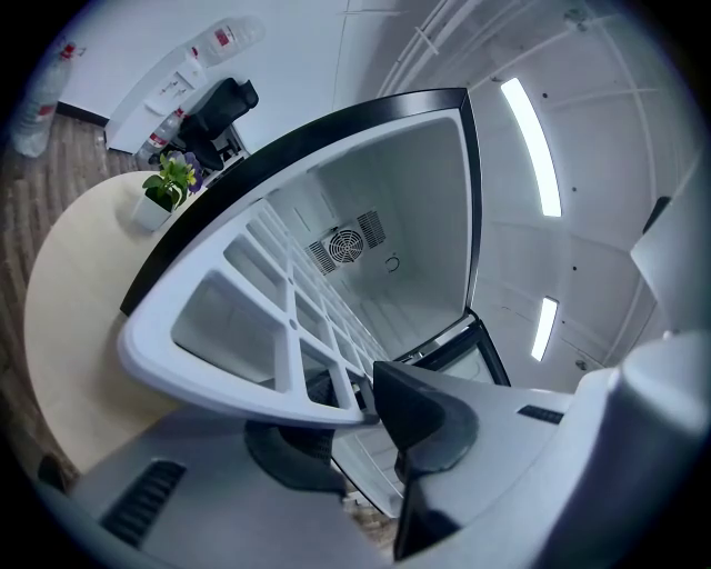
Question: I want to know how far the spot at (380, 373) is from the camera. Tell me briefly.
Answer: About 89 millimetres.

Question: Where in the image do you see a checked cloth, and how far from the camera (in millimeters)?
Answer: I can't find the checked cloth in this picture.

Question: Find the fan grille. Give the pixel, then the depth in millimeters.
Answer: (342, 248), 376 millimetres

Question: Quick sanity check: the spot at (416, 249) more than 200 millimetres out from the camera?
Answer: yep

